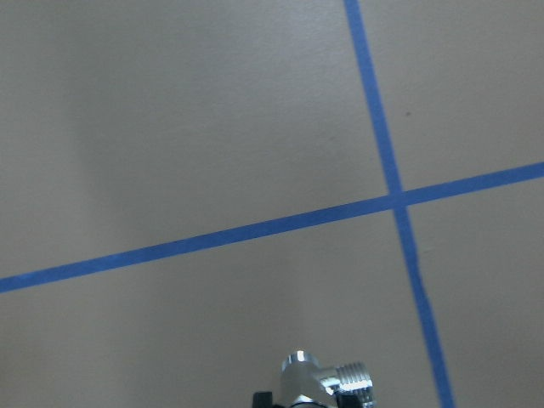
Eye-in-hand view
[request] How far does the spot at pixel (436, 290) lie from the point of view of this shot? I need it in m. Round it. Return JSON.
[reply] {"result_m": 0.27}
[request] At what distance from the camera does the spot at pixel (449, 275) appear? I need it in m. Round it. Return JSON.
[reply] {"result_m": 0.27}
[request] From this vantage point, how far off is the spot at pixel (159, 381)? I need it in m. Round it. Return JSON.
[reply] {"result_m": 0.28}
[request] So how far away from us is the spot at pixel (254, 212) in this picture? I need it in m. Round it. Return JSON.
[reply] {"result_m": 0.28}
[request] Let me know the depth of the spot at pixel (463, 269). I need it in m. Round it. Return JSON.
[reply] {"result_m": 0.27}
